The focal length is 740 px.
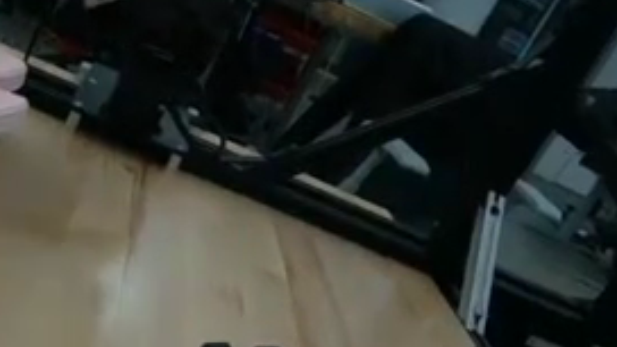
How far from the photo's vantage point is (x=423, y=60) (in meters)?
2.48

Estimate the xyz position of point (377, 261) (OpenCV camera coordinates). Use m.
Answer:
(0.069, 0.092, 0.778)

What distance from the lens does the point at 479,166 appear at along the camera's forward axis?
0.79 meters

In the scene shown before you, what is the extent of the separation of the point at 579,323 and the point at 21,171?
63.7 cm

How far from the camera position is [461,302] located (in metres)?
0.76

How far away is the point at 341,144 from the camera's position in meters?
0.77

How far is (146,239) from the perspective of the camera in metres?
0.55

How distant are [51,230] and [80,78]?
12.91 inches

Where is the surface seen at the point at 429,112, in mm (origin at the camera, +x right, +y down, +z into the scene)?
(115, -58, 770)

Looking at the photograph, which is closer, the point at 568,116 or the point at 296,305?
the point at 296,305

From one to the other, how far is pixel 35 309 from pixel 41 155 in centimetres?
23.4

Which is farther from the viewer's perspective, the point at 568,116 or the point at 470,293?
the point at 568,116

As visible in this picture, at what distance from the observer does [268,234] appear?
68.7cm

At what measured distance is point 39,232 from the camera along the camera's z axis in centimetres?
46.9

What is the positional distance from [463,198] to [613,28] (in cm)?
20.3

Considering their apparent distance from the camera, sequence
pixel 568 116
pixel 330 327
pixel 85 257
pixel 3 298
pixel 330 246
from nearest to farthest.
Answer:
pixel 3 298 < pixel 85 257 < pixel 330 327 < pixel 330 246 < pixel 568 116

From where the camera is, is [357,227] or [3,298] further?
[357,227]

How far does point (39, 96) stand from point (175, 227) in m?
0.22

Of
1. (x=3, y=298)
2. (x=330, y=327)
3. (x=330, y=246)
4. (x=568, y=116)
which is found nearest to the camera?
(x=3, y=298)

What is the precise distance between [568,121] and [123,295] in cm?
56.5

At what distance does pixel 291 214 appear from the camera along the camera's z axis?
779 mm

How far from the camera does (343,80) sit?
2634mm

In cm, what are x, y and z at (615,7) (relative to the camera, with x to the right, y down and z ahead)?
(27.3, -14.7, 74.7)
